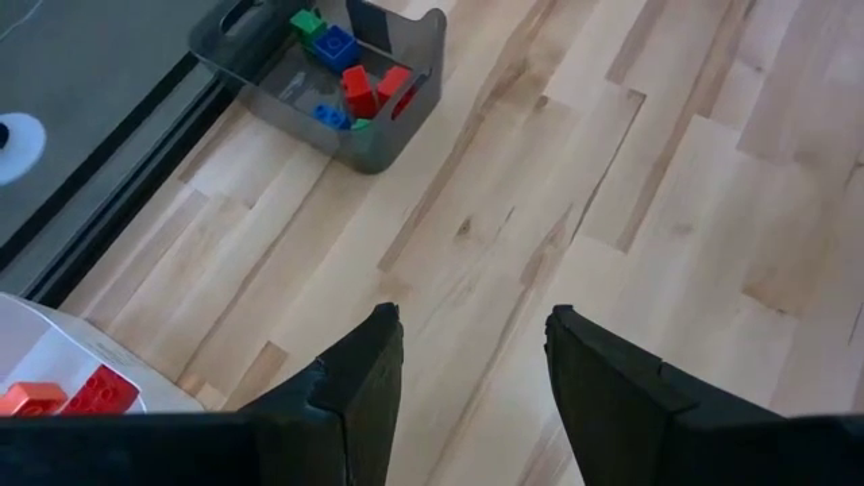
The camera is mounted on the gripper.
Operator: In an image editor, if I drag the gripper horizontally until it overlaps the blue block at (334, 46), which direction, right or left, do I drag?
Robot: Left
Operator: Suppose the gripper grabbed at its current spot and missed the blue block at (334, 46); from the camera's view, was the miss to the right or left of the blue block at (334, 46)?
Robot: Right
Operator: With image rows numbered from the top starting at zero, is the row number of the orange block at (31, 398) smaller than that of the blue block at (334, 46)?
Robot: No
